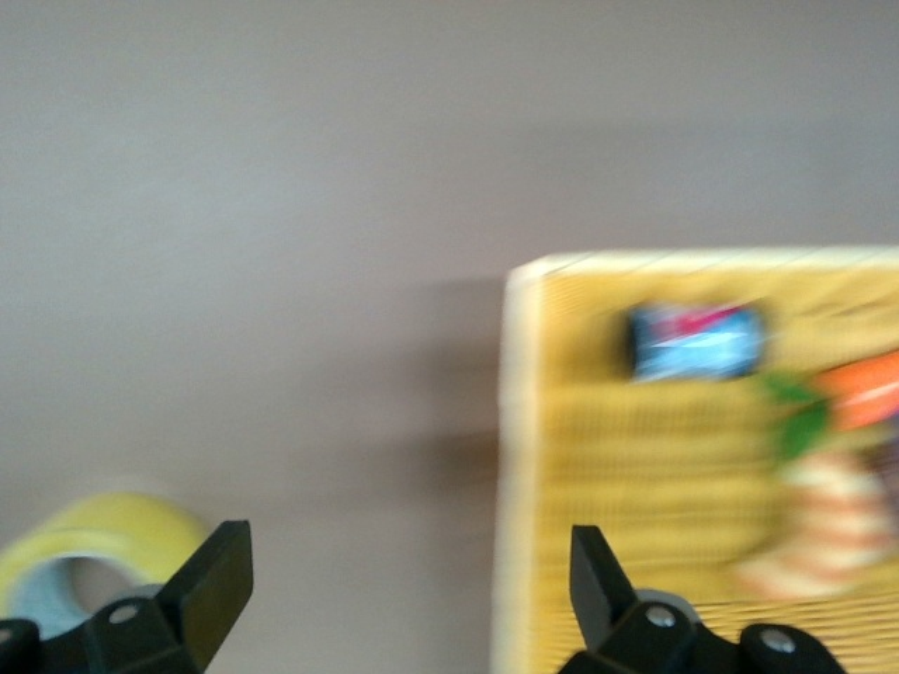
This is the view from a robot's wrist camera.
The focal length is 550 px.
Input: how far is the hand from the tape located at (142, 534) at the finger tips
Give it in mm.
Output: 249 mm
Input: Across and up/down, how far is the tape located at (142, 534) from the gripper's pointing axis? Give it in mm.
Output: Left 177 mm and down 78 mm
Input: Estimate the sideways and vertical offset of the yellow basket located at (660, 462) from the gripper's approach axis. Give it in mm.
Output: Right 158 mm and down 52 mm
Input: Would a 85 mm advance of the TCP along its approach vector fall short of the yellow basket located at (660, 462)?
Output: Yes
